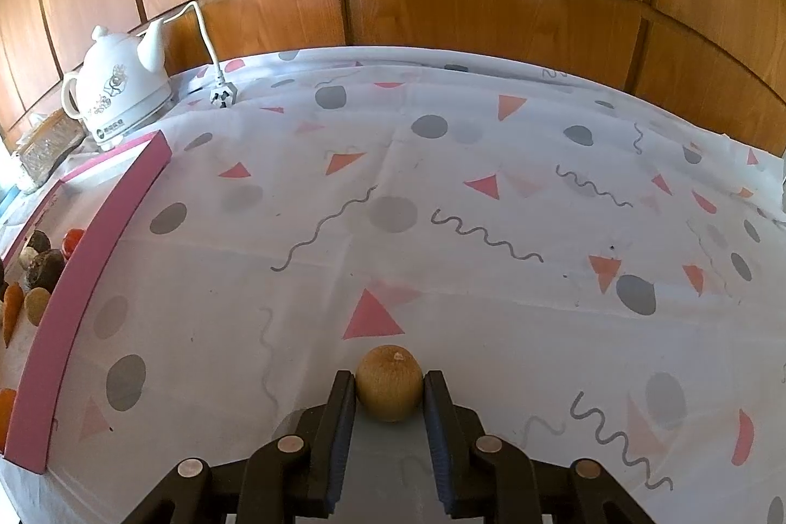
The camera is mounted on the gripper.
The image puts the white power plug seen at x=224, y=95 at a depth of 309 mm.
